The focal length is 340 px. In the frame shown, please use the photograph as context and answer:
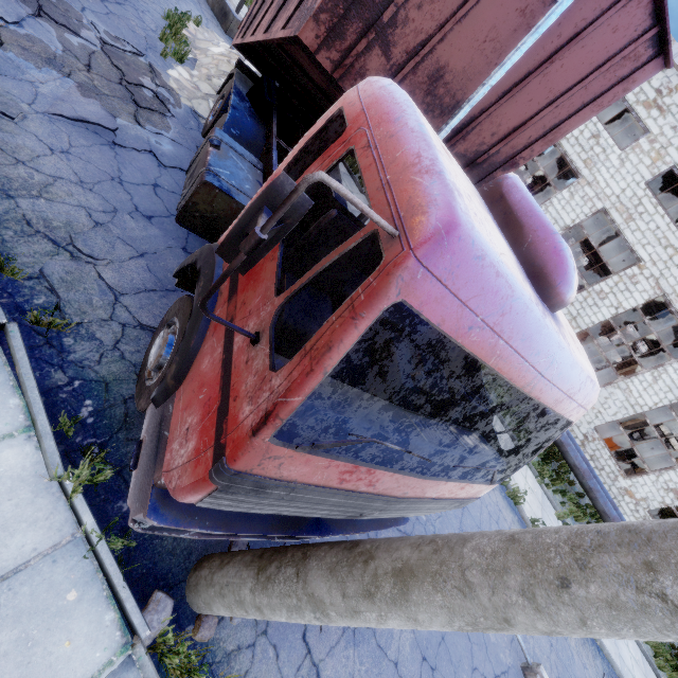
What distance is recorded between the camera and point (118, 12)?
7.20 m

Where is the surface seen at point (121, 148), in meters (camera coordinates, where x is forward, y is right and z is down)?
(5.38, -3.45, -3.02)

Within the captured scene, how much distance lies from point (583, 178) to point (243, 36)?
1550 centimetres

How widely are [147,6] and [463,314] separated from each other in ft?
38.2

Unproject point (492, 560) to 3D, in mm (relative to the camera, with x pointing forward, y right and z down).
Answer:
(1746, 788, 1143)

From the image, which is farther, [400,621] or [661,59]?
[661,59]

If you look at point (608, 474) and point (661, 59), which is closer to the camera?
point (661, 59)

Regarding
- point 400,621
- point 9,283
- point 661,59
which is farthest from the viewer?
point 661,59

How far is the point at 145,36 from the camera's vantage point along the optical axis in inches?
294

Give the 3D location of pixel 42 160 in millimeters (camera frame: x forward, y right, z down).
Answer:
(4309, -3763, -2269)

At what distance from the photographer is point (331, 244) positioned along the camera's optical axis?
2547 mm

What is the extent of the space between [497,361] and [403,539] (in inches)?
51.6

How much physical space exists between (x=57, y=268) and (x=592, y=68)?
20.7ft

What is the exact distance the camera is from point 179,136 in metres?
6.60

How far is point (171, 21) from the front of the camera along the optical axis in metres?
8.23

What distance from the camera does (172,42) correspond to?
24.9 feet

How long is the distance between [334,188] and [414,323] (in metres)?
3.08

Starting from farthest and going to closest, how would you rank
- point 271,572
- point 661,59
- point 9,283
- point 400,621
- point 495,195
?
point 661,59 > point 9,283 > point 271,572 > point 495,195 > point 400,621

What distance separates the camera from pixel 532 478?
12.1 metres

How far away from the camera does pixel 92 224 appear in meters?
4.39

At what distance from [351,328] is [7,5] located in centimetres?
791

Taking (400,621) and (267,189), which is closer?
(267,189)

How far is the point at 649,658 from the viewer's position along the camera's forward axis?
1152 centimetres
